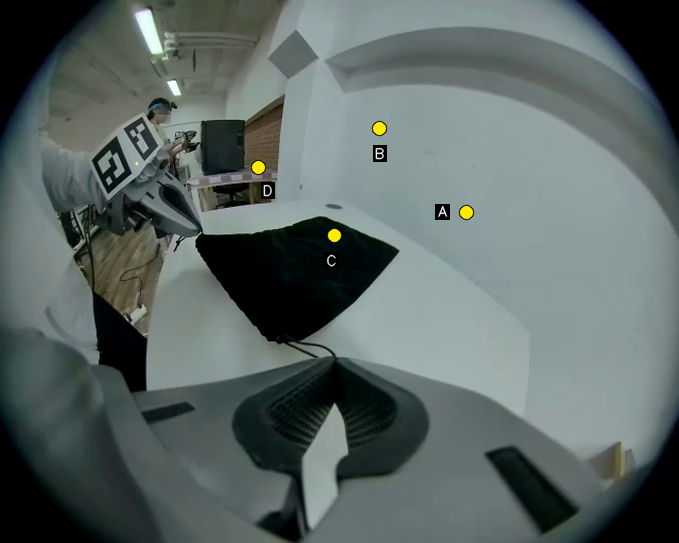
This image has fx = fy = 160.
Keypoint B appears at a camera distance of 560 millimeters.
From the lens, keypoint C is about 380 millimeters away.
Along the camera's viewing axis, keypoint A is 450 millimeters out.
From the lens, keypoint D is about 1464 millimeters away.
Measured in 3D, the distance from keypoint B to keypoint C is 624 millimeters.
